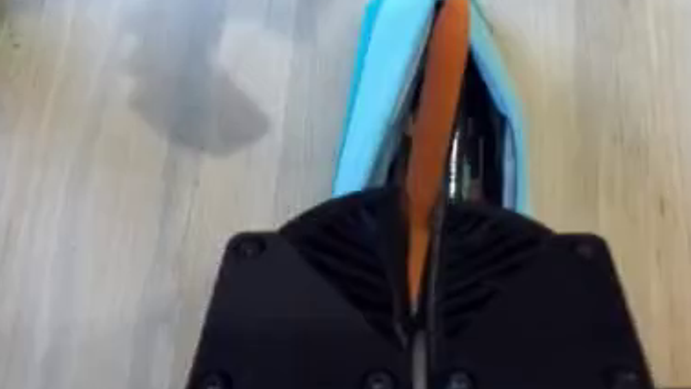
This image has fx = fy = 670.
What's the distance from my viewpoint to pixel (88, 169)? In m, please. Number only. 0.413
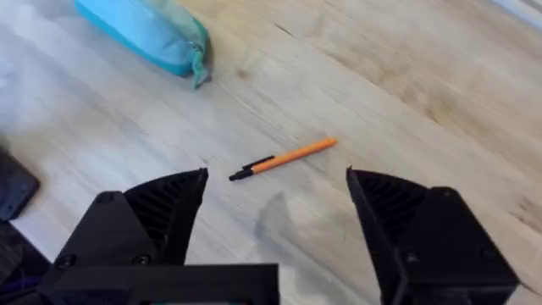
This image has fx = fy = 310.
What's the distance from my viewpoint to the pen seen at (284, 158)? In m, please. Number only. 0.393
